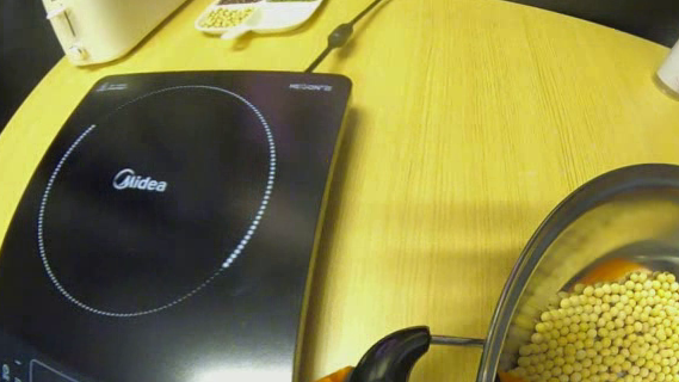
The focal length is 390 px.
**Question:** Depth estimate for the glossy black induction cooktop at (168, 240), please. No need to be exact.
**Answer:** 8in

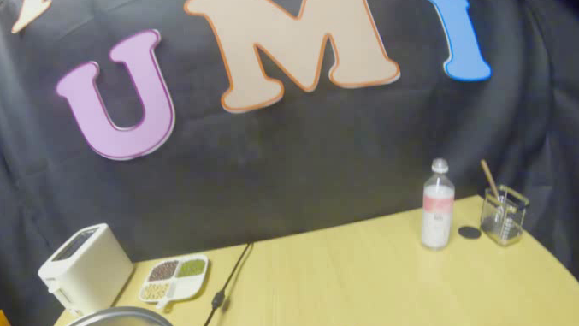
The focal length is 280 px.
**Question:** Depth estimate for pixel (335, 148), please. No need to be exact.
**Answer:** 22in

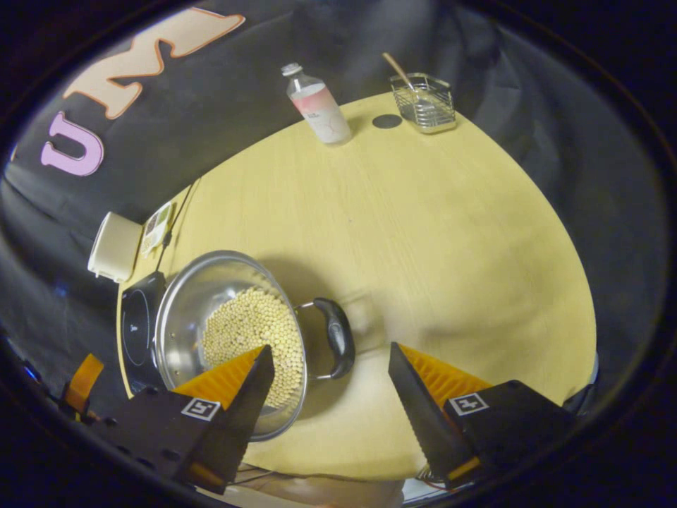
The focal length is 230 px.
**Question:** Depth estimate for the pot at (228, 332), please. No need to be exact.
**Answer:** 11in

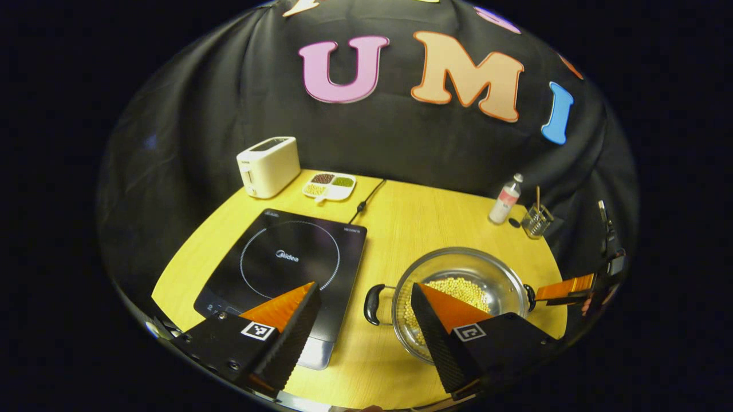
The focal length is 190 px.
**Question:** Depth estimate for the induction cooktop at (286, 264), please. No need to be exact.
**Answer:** 11in

